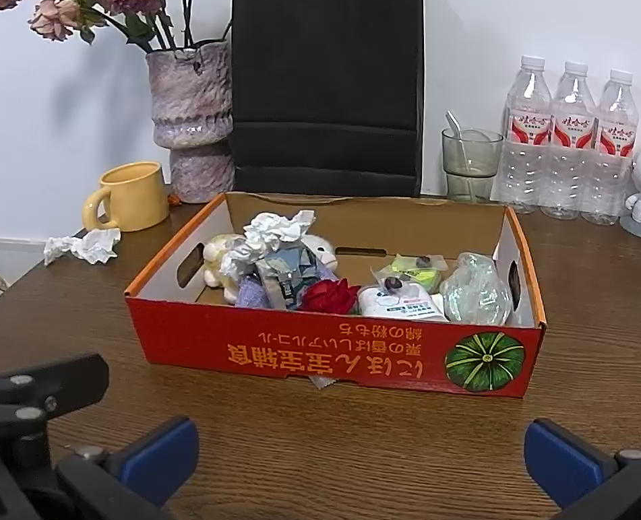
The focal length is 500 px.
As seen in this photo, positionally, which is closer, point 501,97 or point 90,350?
point 90,350

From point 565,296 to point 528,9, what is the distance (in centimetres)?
40.5

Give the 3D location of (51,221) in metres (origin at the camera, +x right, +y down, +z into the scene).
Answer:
(-0.613, -0.098, 1.026)

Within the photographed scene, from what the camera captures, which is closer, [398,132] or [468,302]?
[468,302]

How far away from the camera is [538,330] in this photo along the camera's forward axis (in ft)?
1.07

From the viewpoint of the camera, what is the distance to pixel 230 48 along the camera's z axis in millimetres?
689

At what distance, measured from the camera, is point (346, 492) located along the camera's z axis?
0.30 meters

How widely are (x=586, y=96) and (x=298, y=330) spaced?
51.9cm

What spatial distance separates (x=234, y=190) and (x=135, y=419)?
0.48 m

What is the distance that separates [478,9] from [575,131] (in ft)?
0.71

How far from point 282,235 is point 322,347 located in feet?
0.34

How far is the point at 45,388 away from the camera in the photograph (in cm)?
14.0

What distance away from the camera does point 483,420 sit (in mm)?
344

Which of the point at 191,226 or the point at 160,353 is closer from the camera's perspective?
the point at 160,353

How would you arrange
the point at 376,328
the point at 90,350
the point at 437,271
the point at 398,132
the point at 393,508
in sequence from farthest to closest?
the point at 398,132
the point at 437,271
the point at 90,350
the point at 376,328
the point at 393,508

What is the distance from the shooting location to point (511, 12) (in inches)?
23.72

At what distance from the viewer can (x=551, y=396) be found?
0.36m

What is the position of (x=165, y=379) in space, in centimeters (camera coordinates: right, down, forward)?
(-13.4, 10.0, 40.8)

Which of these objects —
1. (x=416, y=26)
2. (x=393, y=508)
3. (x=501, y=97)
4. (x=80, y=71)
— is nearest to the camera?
(x=393, y=508)

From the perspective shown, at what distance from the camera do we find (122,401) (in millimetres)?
384

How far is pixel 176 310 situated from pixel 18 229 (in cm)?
94.1

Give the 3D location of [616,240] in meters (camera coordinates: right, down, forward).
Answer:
(0.402, -0.033, 0.602)

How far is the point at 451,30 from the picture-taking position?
641 millimetres
